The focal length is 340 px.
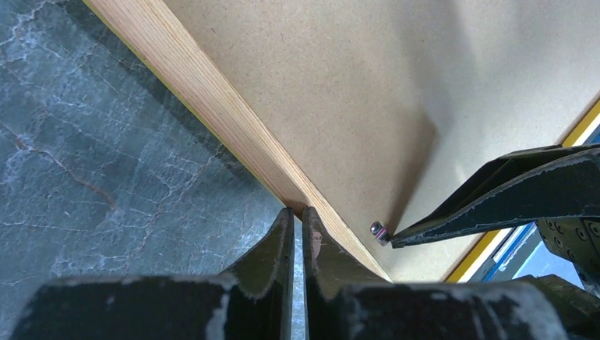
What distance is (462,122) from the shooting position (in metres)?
0.20

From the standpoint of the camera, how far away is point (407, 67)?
16.2cm

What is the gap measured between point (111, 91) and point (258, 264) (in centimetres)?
7.6

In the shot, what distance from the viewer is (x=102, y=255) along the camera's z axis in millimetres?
129

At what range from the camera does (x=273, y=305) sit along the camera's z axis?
4.2cm

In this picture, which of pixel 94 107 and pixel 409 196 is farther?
pixel 409 196

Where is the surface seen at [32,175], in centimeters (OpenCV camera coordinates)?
(-8.6, 0.2, 10.7)

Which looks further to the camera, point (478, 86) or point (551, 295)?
point (478, 86)

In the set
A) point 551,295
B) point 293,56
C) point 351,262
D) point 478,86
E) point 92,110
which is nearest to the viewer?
point 351,262

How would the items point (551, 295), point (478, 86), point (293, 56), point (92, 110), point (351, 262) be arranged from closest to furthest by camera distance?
point (351, 262) → point (92, 110) → point (293, 56) → point (551, 295) → point (478, 86)

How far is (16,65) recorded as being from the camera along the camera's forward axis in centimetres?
9.6

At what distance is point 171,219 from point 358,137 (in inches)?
3.61

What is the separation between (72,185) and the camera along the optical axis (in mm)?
115

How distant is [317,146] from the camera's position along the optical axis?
151mm

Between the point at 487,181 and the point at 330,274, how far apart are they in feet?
0.44

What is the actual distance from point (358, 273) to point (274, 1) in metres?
0.10

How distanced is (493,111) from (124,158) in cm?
21.4

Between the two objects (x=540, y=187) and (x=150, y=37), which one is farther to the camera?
(x=540, y=187)

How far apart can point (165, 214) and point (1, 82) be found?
0.07 metres

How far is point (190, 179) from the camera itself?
0.14 meters

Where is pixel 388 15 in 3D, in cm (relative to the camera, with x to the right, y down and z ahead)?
(3.8, -6.7, 14.6)

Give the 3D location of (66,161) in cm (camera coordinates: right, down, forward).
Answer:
(-7.7, -0.3, 11.1)

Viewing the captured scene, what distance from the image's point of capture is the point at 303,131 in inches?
5.67
